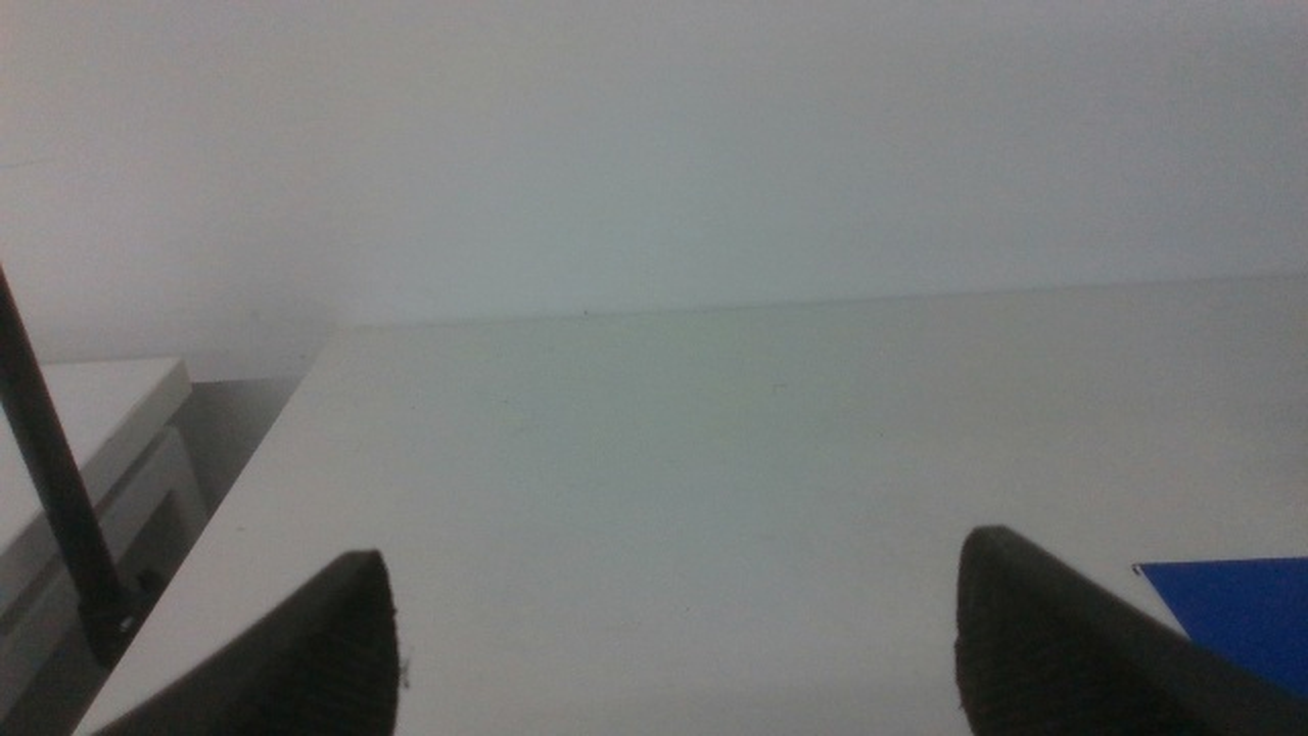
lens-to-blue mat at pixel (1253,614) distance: 13.5 inches.
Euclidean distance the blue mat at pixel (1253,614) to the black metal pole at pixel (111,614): 19.4 inches.
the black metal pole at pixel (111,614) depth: 17.5 inches.
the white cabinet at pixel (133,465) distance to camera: 22.0 inches.
